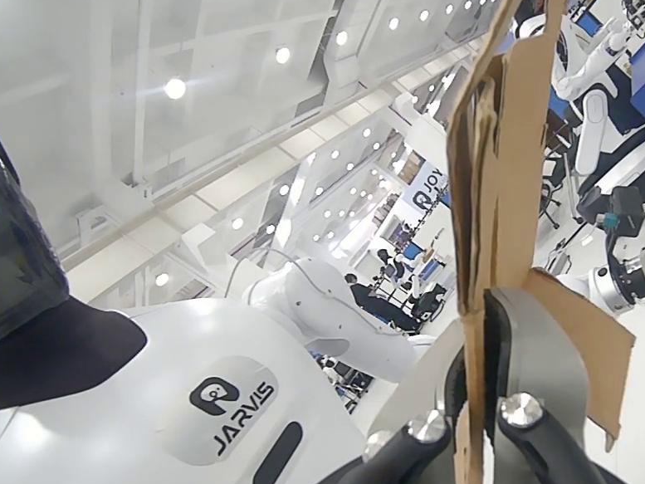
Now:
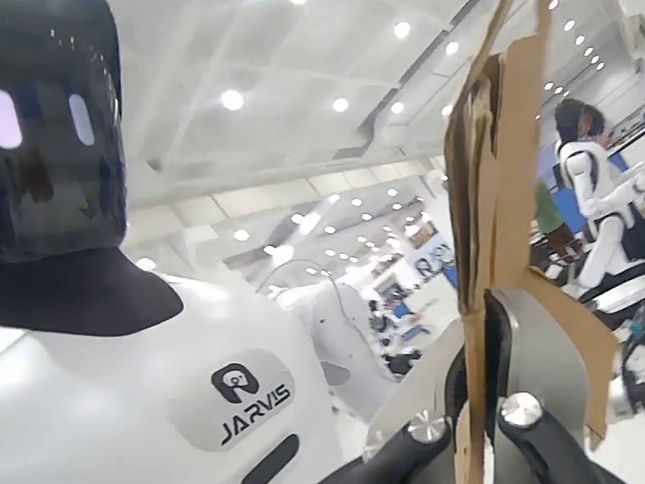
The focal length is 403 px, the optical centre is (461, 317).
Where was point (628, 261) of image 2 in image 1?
[621, 135]
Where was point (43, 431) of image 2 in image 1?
out of view
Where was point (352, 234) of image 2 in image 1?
[342, 188]
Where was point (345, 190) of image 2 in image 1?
[320, 146]
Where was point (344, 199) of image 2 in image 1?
[322, 155]
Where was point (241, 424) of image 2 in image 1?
[232, 431]
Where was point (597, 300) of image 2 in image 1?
[598, 185]
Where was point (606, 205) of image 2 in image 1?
[582, 80]
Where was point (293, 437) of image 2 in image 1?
[294, 425]
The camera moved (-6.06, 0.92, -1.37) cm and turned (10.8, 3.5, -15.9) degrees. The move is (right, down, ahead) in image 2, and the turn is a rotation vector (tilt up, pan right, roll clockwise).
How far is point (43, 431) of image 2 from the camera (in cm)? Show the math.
Match in image 1: out of view, so can't triangulate
Depth ~ 22.8 cm
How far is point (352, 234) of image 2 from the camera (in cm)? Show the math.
Match in image 1: (342, 188)
Lens distortion: small
Without the rotation = (342, 188) rotated by (-10.8, -3.5, 15.9) degrees = (350, 236)
Parallax in x = 350 - 352 = -2 px, too small to triangulate
Depth ~ 621.6 cm
